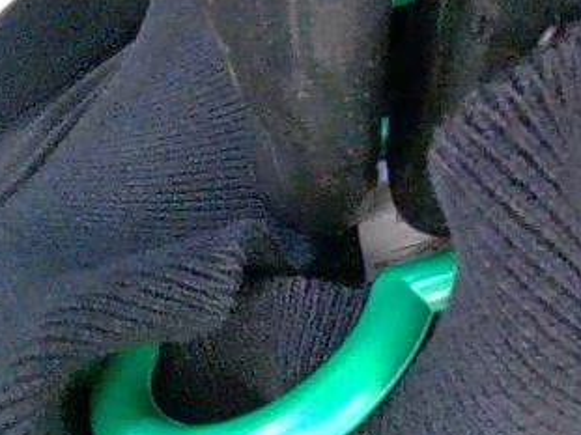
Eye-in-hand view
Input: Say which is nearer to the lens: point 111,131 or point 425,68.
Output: point 425,68
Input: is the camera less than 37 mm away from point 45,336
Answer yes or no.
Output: No.
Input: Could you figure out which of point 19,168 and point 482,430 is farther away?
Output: point 19,168
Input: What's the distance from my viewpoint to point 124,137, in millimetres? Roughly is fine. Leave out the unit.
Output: 102
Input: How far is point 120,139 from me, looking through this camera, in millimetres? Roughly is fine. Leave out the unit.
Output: 103
